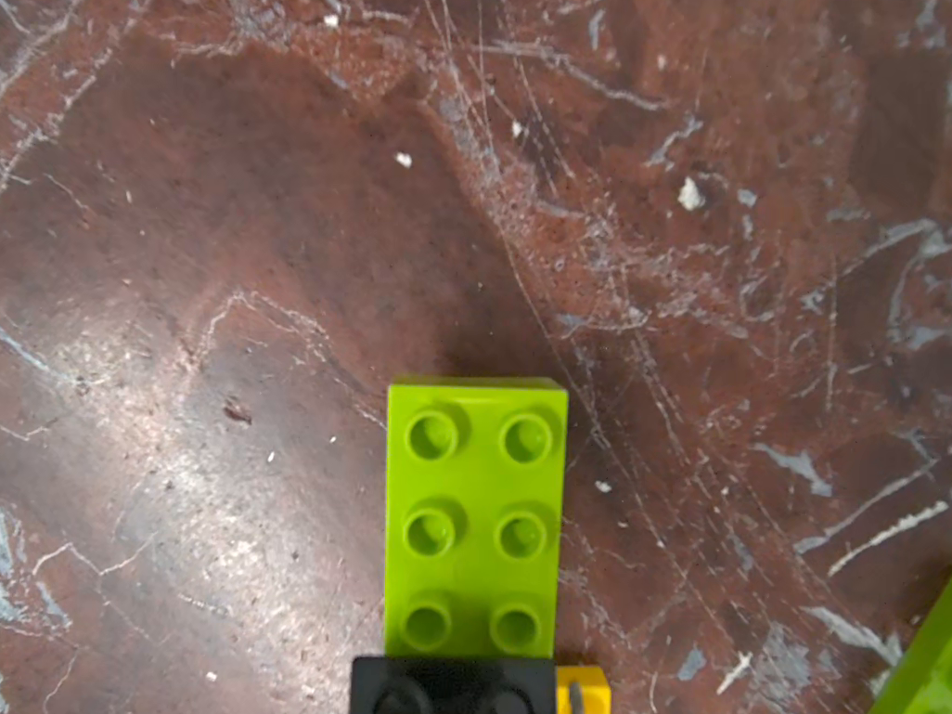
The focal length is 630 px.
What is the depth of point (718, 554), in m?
0.155
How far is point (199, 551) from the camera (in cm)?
15.4
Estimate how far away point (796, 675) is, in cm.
16.0
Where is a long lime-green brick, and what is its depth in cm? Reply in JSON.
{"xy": [475, 518], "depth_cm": 11.1}
